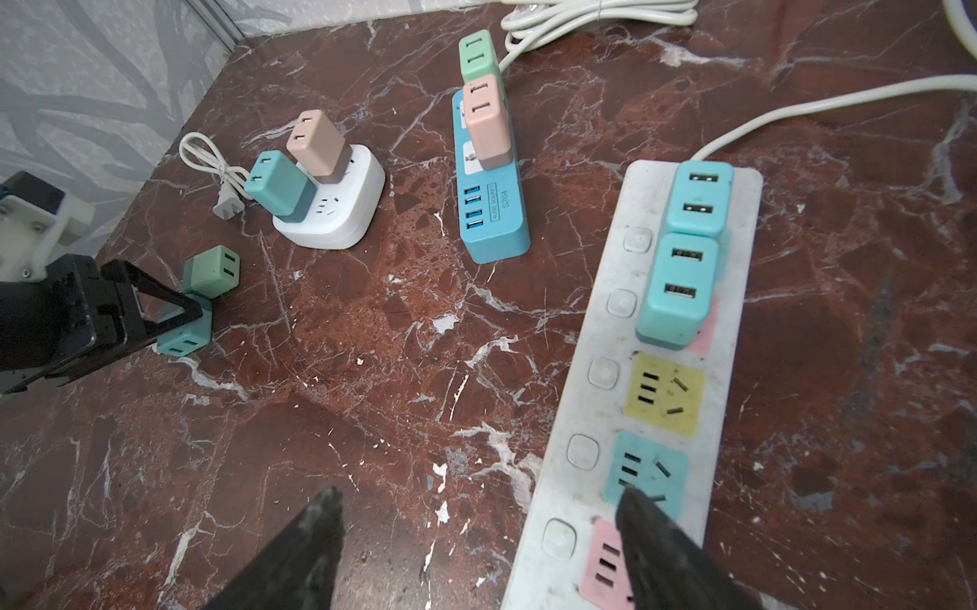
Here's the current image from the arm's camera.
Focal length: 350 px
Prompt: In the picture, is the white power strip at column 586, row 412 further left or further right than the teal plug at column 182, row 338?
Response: Right

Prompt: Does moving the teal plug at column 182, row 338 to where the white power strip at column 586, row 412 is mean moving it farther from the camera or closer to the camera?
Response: Closer

